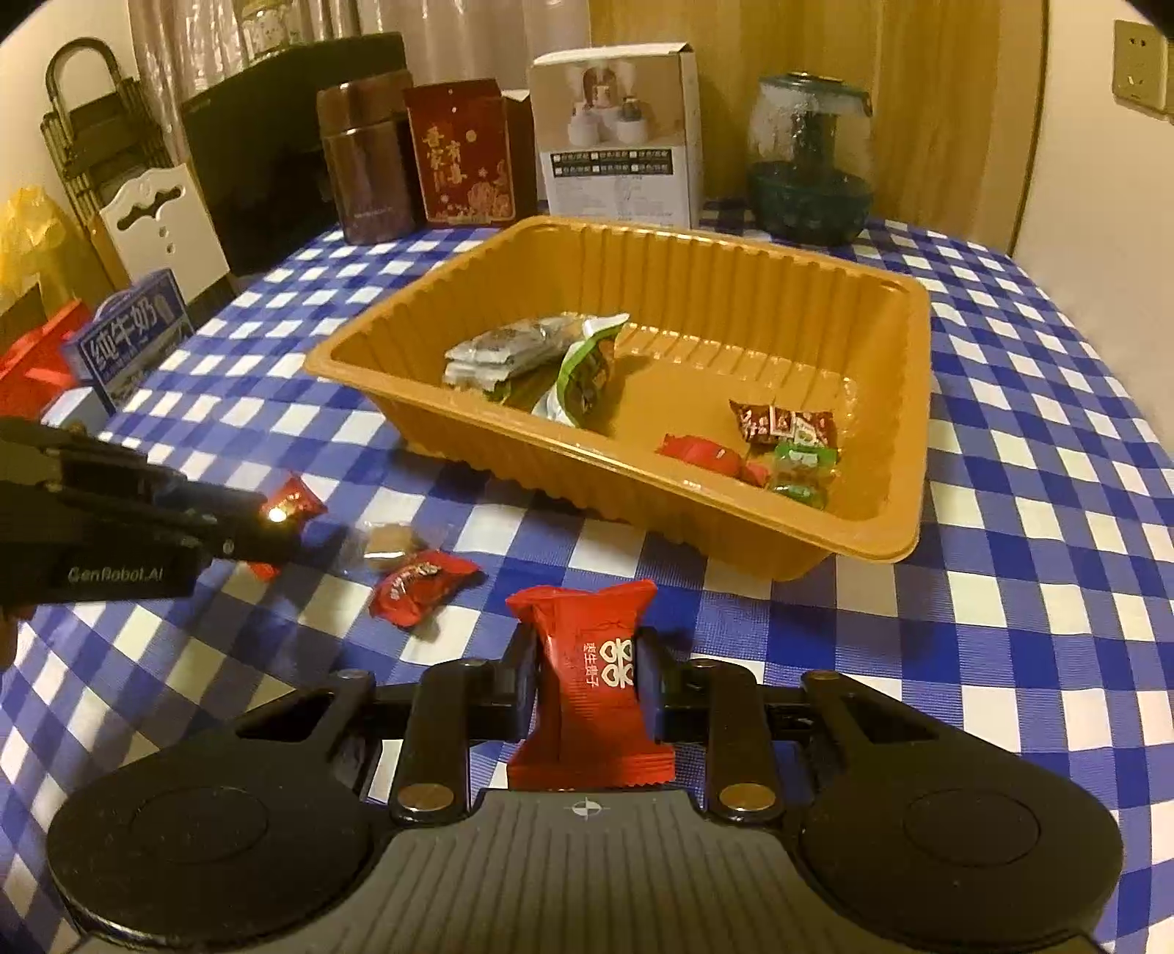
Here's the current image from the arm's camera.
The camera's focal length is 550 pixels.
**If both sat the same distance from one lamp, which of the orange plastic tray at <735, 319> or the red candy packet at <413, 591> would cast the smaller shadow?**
the red candy packet

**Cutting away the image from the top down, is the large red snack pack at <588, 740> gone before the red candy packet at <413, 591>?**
no

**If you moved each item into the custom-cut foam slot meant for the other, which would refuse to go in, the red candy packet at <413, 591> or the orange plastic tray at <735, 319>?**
the orange plastic tray

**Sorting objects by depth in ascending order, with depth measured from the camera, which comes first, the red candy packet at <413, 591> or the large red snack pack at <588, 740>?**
the large red snack pack

